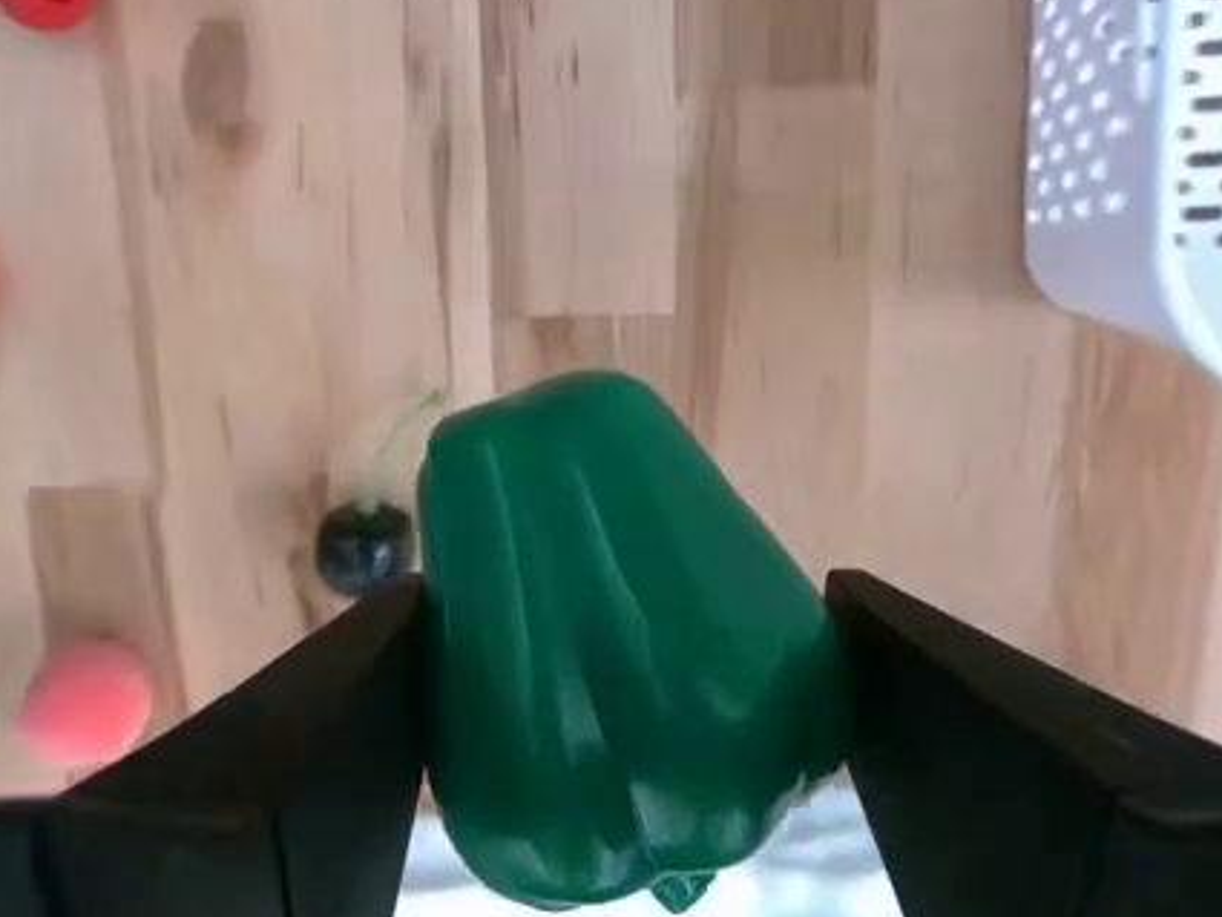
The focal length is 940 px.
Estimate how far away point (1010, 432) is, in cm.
21.3
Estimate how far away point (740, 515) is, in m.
0.098
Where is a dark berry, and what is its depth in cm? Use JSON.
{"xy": [360, 544], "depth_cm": 22.1}
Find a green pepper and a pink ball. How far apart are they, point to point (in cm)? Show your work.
Green pepper: at (619, 665), depth ~ 8.9 cm
Pink ball: at (84, 702), depth ~ 24.0 cm
Offset in the image plane ~ 13.5 cm
Depth offset = 24.0 - 8.9 = 15.1 cm
Straight-line distance = sqrt(offset in the image plane**2 + depth offset**2) = sqrt(13.5**2 + 15.1**2) = 20.3 cm
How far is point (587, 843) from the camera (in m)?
0.088
